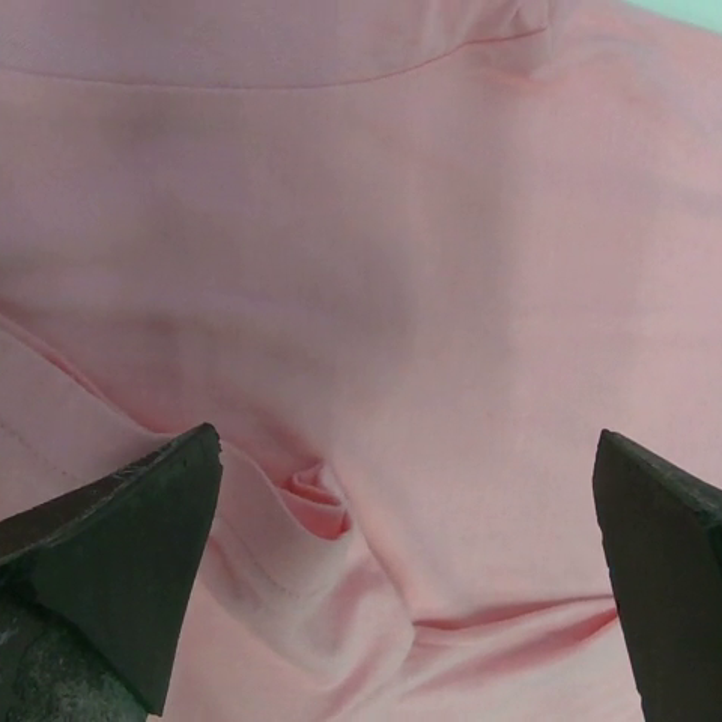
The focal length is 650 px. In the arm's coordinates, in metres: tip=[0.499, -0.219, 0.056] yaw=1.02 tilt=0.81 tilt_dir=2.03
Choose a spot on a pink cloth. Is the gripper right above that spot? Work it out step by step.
Pink cloth: pixel (423, 236)
Where the gripper would land: (338, 401)
Gap right in the picture ≈ 0.025 m
Gap up in the picture ≈ 0.045 m
Picture right, in the arm's axes = (cos(yaw), sin(yaw)) = (cos(1.02), sin(1.02)) = (0.523, 0.852)
Picture up, in the arm's axes = (-sin(yaw), cos(yaw)) = (-0.852, 0.523)
Move = gap right * picture right + gap up * picture up = 0.025 * (0.523, 0.852) + 0.045 * (-0.852, 0.523) = (-0.025, 0.045) m
Target = tip + move = (0.499, -0.219) + (-0.025, 0.045) = (0.474, -0.174) m
Length of the move = sqrt((-0.025)^2 + 0.045^2) = 0.051 m
Lined up (within 0.02 m)? 0.051 >= 0.02, so no
